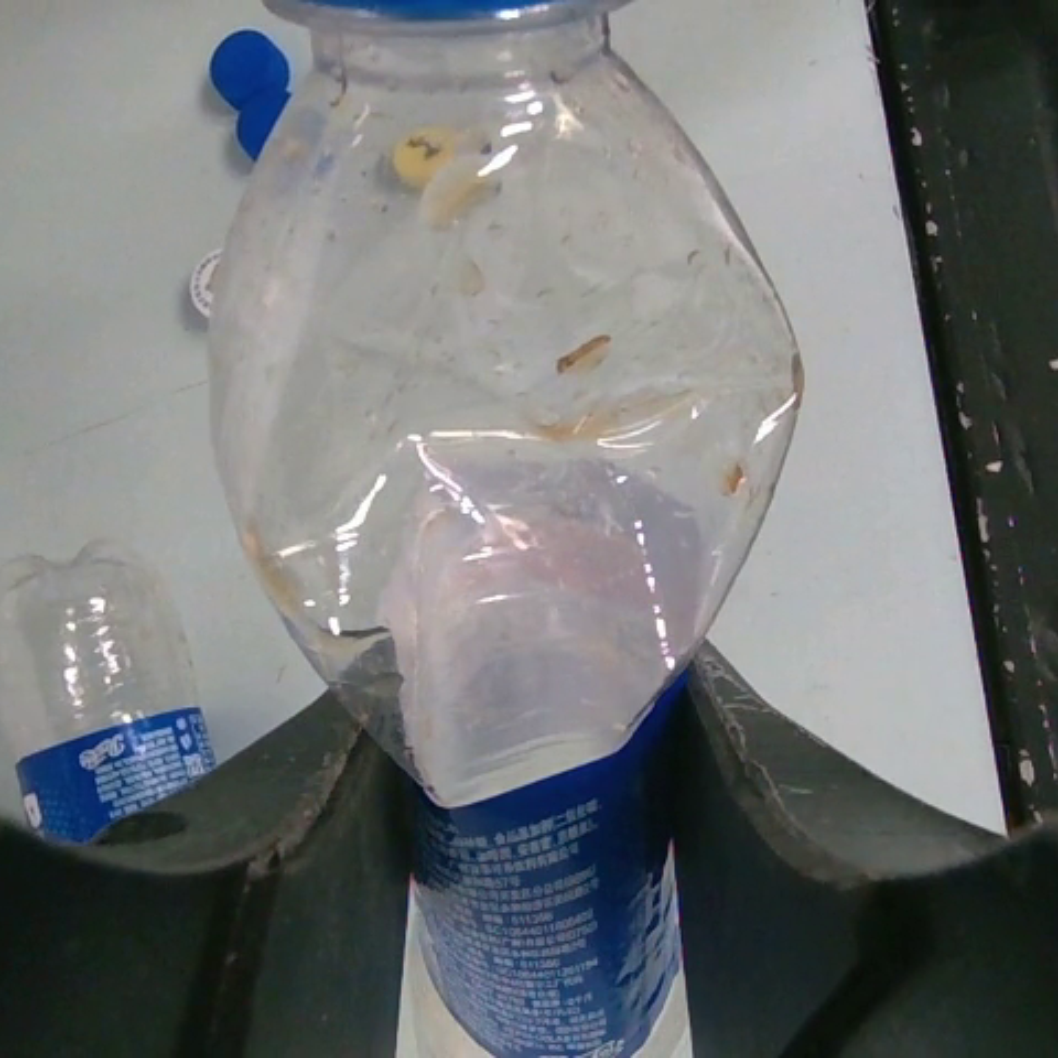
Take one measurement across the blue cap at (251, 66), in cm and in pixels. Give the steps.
Actual size ≈ 3.1 cm
Opposite edges: (213, 80), (284, 55)
Size in the image = sqrt((284 - 213)^2 + (80 - 55)^2) = 75 px
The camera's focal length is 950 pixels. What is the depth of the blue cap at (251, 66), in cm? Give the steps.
Distance = focal length * actual size / size in the image = 950 * 3.1 / 75 = 39.3 cm
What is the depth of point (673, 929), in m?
0.135
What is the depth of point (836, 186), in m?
0.328
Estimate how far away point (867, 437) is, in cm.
31.5
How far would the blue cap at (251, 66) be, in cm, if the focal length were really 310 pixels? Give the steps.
Distance = focal length * actual size / size in the image = 310 * 3.1 / 75 = 12.8 cm
